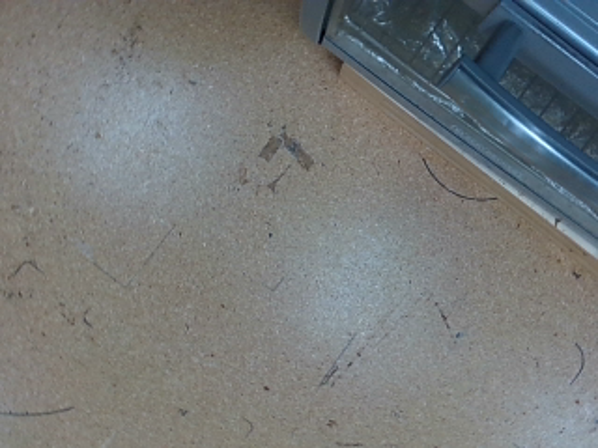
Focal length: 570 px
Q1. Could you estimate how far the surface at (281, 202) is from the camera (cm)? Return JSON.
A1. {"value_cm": 51.4}

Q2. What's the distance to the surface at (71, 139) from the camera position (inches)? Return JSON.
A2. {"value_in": 20.0}

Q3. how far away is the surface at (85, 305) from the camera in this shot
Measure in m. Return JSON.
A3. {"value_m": 0.521}

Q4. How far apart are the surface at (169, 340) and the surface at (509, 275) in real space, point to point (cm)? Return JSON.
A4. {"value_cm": 31.6}

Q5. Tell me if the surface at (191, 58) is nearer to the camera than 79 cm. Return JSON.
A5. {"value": true}

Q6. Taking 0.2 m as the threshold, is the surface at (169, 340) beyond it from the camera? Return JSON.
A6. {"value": true}

